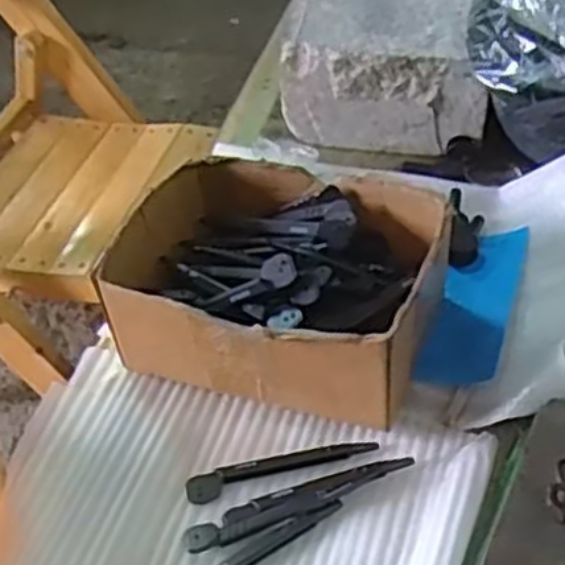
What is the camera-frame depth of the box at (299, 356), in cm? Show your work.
Edge pixels: (112, 242), (430, 318)
True span across the view ≈ 18.0 cm
Apparent span = √((430 - 112)² + (318 - 242)²) = 327 px
Focal length ≈ 910 px
Distance = focal length · true span / apparent span = 910 · 18.0 / 327 = 50.1 cm
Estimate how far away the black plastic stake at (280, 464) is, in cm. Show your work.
Edge pixels: (188, 501), (376, 442)
True span across the view ≈ 10.1 cm
Apparent span = √((376 - 188)² + (501 - 442)²) = 197 px
Distance = focal length · true span / apparent span = 910 · 10.1 / 197 = 46.7 cm
